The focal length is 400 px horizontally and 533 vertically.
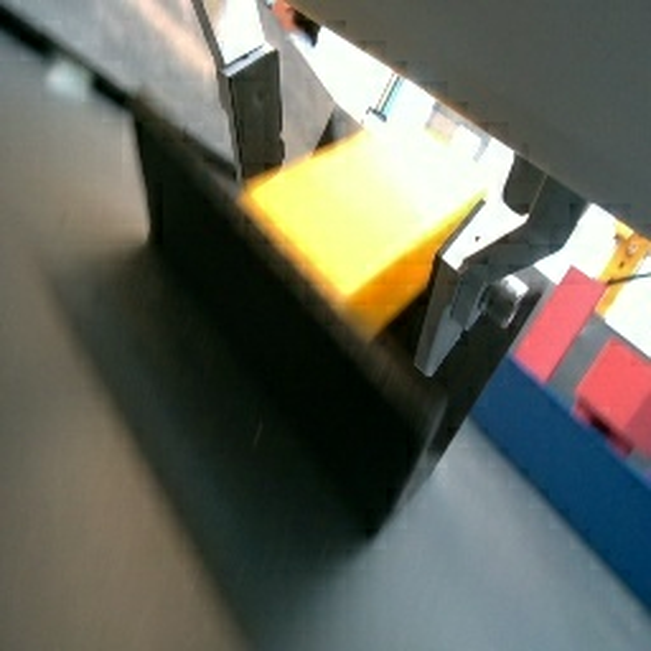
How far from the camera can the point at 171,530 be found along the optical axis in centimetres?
7.1

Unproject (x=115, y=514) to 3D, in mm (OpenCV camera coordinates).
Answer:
(-34, 24, 66)

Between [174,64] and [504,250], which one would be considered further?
[174,64]

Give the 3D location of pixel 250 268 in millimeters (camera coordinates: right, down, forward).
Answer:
(-18, -12, 107)

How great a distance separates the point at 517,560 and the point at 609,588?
0.371ft

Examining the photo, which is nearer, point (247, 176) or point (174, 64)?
point (247, 176)

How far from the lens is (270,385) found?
12.4cm

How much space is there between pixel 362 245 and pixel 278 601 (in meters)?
0.080

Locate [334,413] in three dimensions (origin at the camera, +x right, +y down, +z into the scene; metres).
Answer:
(0.004, 0.017, 0.102)

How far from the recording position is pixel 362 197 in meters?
0.138

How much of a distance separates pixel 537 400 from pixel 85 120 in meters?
0.327

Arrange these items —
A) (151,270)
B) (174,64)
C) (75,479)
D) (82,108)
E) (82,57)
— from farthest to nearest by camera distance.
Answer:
(174,64) > (82,57) > (82,108) > (151,270) > (75,479)

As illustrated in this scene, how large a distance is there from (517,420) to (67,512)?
308mm

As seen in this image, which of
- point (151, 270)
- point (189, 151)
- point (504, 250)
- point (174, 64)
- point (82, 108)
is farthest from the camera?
point (174, 64)

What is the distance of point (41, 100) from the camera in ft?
0.627

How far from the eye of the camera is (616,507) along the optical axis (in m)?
0.264

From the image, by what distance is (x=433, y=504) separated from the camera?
153 millimetres

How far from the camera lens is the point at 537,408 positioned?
294mm

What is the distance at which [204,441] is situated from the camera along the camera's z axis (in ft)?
0.307

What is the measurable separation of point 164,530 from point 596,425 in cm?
33.2

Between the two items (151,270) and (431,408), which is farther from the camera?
(151,270)

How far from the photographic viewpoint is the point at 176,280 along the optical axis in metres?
0.146
